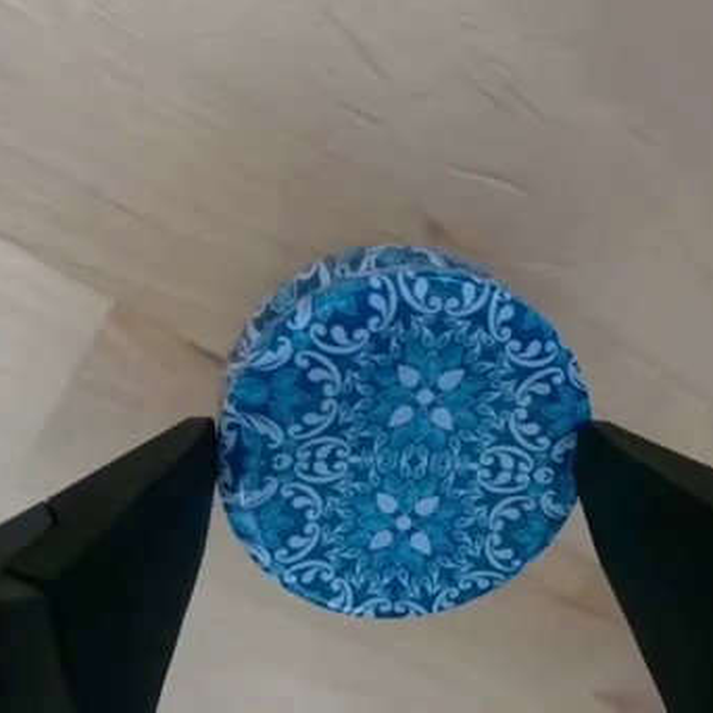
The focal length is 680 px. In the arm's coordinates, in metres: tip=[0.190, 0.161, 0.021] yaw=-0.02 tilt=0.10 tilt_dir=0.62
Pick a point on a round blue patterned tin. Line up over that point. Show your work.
Round blue patterned tin: at (401, 432)
Going straight down, the gripper lands at: (405, 448)
Gap right in the picture ≈ -0.002 m
Gap up in the picture ≈ 0.006 m
Picture right, in the arm's axes = (cos(yaw), sin(yaw)) = (cos(-0.02), sin(-0.02)) = (1.000, -0.020)
Picture up, in the arm's axes = (-sin(yaw), cos(yaw)) = (0.020, 1.000)
Move = gap right × picture right + gap up × picture up = -0.002 × (1.000, -0.020) + 0.006 × (0.020, 1.000) = (-0.002, 0.006) m
Target = tip + move = (0.190, 0.161) + (-0.002, 0.006) = (0.188, 0.167) m
Distance to move = √((-0.002)² + 0.006²) = 0.006 m
Lined up before the move (within 0.02 m)? 0.006 < 0.02, so yes
